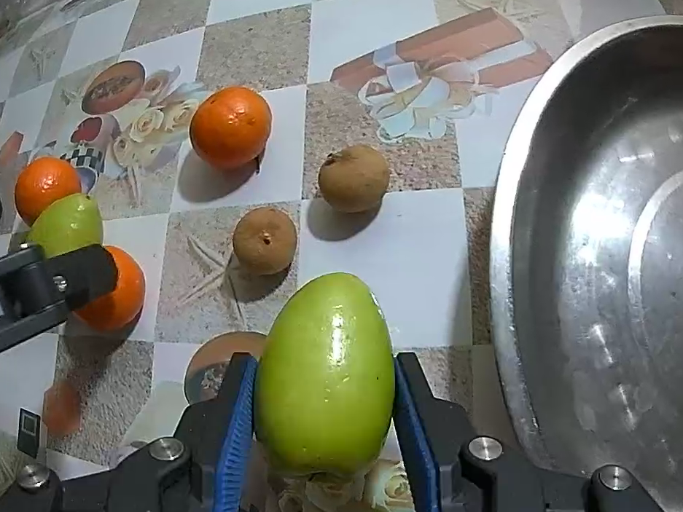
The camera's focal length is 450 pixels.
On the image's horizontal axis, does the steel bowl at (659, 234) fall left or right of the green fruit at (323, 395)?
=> right
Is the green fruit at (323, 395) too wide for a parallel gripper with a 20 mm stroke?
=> Yes.
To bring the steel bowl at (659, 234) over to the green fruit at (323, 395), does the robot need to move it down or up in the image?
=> down
